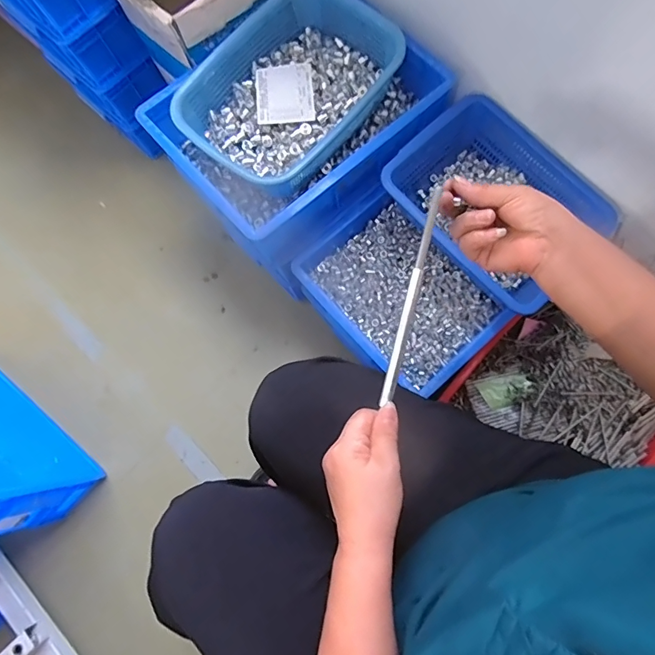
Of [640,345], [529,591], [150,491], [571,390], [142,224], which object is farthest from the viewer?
[142,224]

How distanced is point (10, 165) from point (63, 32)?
0.46 m

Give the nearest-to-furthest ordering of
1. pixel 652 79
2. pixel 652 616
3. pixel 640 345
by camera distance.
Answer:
pixel 652 616 → pixel 640 345 → pixel 652 79

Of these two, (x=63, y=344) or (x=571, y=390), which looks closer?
(x=571, y=390)

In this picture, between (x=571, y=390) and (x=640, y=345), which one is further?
(x=571, y=390)

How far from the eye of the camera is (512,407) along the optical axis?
2.366 feet

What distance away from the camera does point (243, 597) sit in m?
0.40

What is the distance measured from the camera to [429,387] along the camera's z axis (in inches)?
26.45

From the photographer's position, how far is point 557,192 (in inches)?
27.29

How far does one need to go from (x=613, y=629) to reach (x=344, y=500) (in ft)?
0.74

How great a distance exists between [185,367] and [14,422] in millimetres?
345

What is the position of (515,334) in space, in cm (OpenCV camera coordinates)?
(33.5, 1.3, 77.4)

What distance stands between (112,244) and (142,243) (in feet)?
0.21

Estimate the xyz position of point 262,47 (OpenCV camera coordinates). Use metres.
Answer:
(-0.108, -0.470, 0.757)

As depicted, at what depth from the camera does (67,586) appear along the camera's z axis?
856 millimetres

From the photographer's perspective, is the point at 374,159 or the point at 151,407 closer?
the point at 374,159

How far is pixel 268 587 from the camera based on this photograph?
0.41 m

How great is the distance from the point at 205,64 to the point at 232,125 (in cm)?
9.5

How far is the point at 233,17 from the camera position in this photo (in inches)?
27.73

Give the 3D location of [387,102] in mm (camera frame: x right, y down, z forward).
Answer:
(103, -381, 750)

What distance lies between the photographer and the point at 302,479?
0.48 metres

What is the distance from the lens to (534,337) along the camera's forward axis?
2.483ft

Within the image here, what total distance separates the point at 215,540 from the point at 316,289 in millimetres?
413
